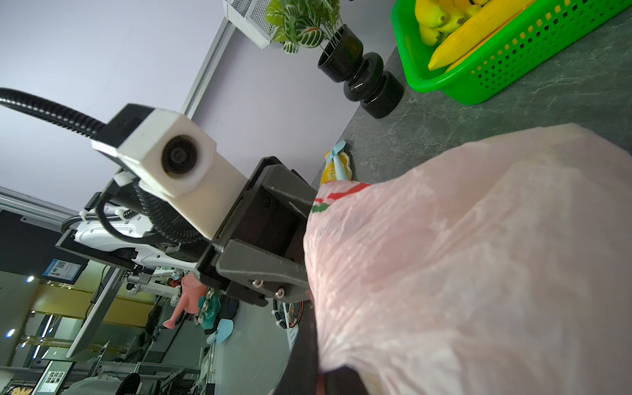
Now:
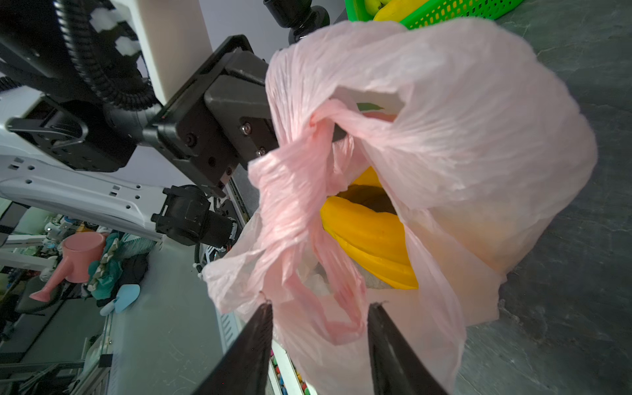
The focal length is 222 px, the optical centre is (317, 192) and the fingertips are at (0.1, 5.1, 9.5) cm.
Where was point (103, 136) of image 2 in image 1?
[190, 245]
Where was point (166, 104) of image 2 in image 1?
[213, 237]
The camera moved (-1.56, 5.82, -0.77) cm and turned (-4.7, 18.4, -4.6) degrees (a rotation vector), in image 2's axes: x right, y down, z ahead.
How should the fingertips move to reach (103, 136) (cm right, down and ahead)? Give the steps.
Match in image 1: (190, 245)
Lens distortion: small, but non-square pixels can throw off triangulation
Depth ≈ 16.9 cm
Right of the camera ≈ -16.4 cm
Down from the camera ≈ -4.0 cm
From the fingertips = (right, down, depth) - fingertips = (-16.4, -4.0, 16.9) - (0.1, 5.1, 9.5) = (-16.5, -9.1, 7.4) cm
Would the fingertips close on that exact spot? no
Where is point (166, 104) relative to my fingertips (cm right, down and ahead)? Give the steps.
Match in image 1: (213, 237)
Lens distortion: small, but non-square pixels can throw off triangulation
Depth ≈ 12.9 cm
Right of the camera ≈ -8.8 cm
Down from the camera ≈ -4.8 cm
From the fingertips = (right, down, depth) - fingertips = (-8.8, -4.8, 12.9) - (0.1, 5.1, 9.5) = (-8.9, -9.9, 3.4) cm
Would the fingertips close on that exact spot? no
